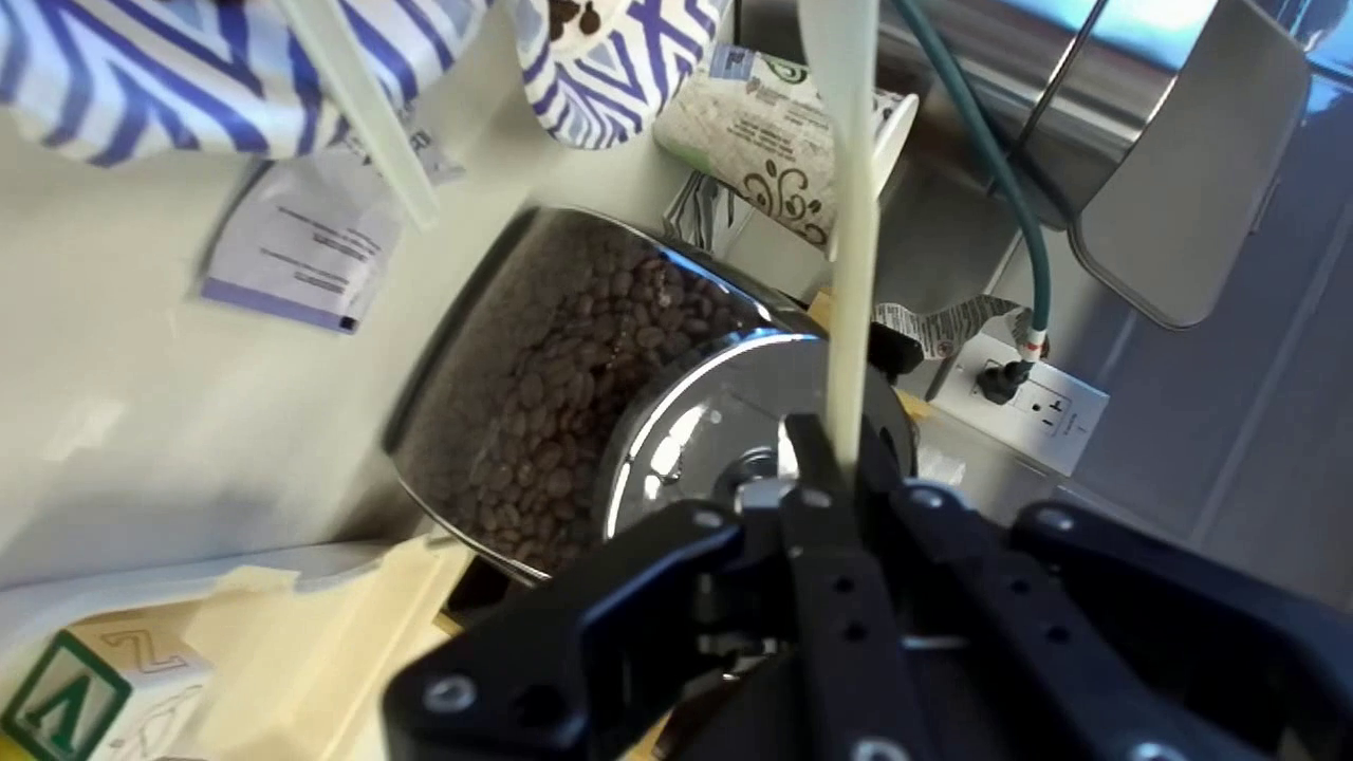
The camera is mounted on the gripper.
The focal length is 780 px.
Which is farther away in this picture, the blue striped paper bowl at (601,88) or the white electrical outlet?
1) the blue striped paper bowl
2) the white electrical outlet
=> 2
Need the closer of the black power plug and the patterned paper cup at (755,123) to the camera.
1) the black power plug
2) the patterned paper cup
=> 2
